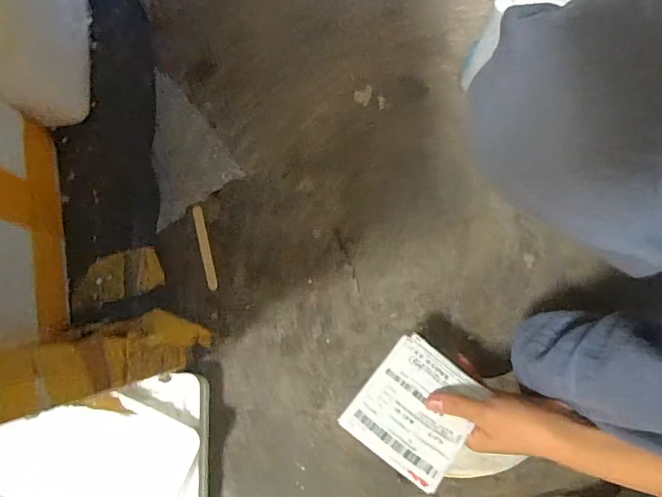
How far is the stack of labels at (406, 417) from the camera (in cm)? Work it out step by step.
Edges: (369, 378), (460, 450)
Actual size: about 11.4 cm
Size in pixels = sqrt((460 - 369)^2 + (450 - 378)^2) = 116 px
Focal length: about 460 px
Depth = focal length * actual size / size in pixels = 460 * 11.4 / 116 = 45.2 cm
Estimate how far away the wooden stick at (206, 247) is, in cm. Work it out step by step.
Edges: (196, 205), (214, 291)
Actual size: about 11.4 cm
Size in pixels = sqrt((214 - 196)^2 + (291 - 205)^2) = 88 px
Depth = focal length * actual size / size in pixels = 460 * 11.4 / 88 = 59.6 cm
